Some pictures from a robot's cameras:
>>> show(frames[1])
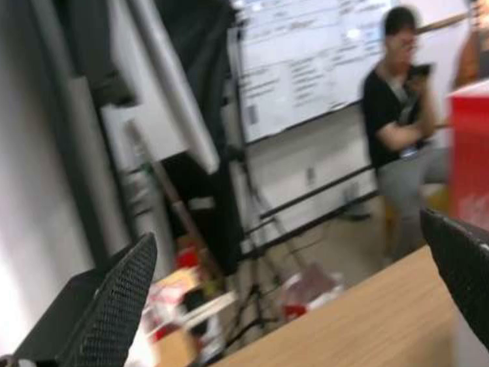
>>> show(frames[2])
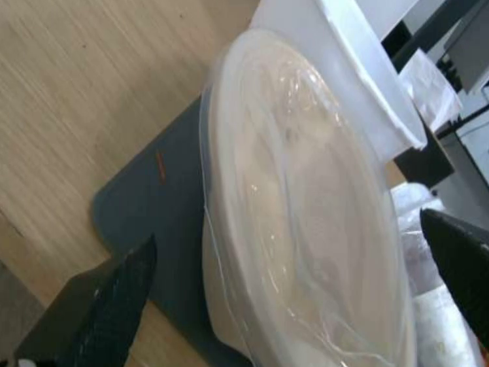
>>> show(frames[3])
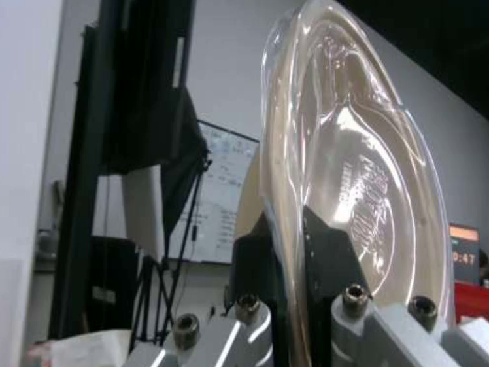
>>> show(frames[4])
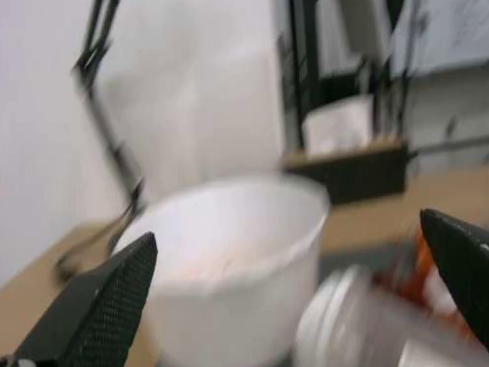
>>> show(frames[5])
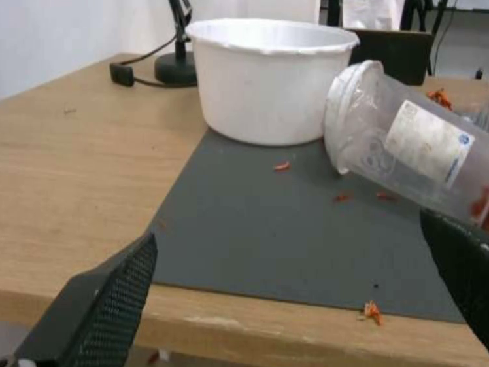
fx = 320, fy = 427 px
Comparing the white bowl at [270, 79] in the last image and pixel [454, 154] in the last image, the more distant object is the white bowl at [270, 79] in the last image.
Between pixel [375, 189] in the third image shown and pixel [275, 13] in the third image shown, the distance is 315 cm.
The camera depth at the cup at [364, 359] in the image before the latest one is 18 cm.
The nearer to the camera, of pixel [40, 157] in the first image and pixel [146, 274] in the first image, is pixel [146, 274] in the first image.
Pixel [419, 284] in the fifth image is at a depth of 22 cm.
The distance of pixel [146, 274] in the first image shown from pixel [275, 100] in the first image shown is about 221 cm.
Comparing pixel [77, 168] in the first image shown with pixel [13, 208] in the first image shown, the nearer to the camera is pixel [13, 208] in the first image shown.
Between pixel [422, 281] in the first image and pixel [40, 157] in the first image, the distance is 75 cm.
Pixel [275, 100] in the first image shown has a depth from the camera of 226 cm.
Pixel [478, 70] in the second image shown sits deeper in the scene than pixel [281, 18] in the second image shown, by 73 cm.
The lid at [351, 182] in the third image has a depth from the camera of 17 cm.
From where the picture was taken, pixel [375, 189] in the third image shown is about 17 cm away.
